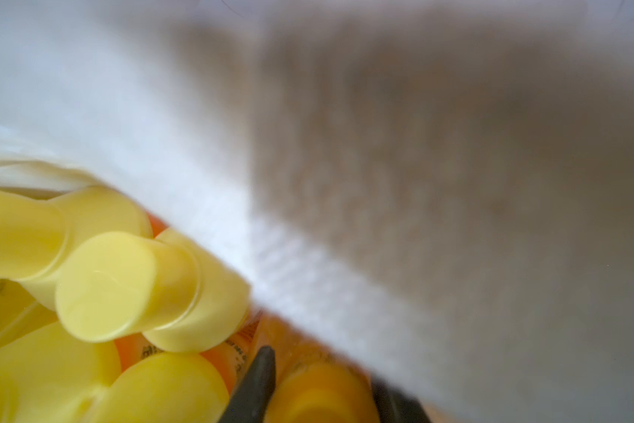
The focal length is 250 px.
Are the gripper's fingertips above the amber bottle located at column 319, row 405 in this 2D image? yes
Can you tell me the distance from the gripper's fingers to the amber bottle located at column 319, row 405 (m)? 0.031
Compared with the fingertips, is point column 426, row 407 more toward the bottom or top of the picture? bottom
